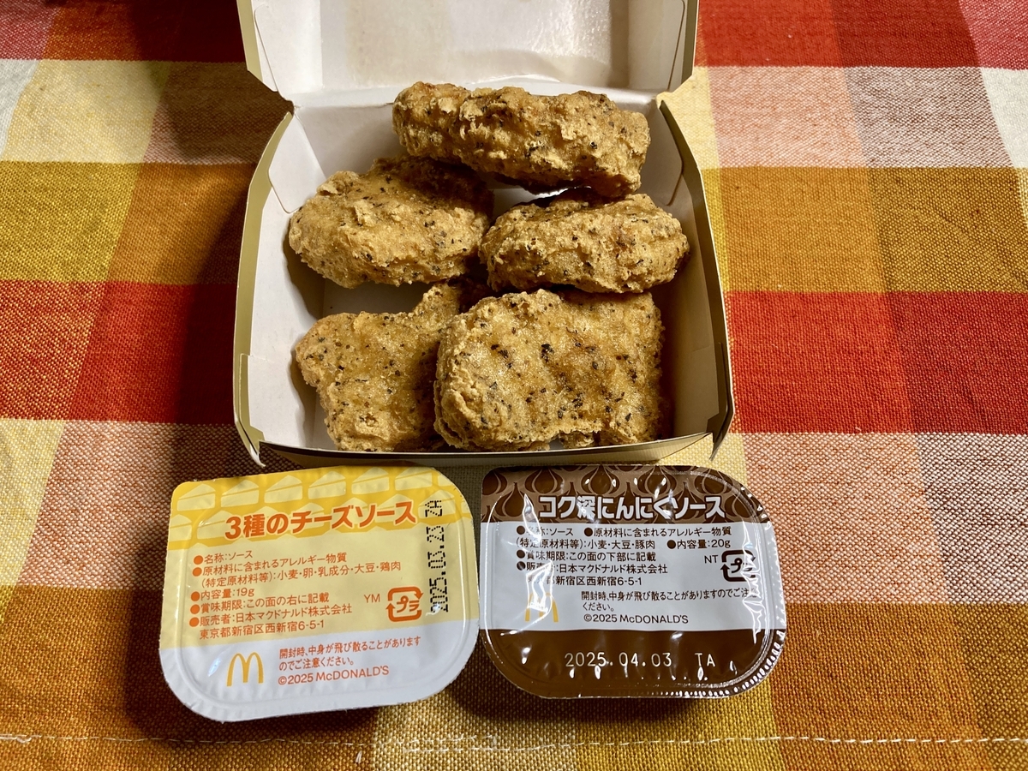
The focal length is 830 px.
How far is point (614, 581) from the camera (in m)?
0.166
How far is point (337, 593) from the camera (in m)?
0.161
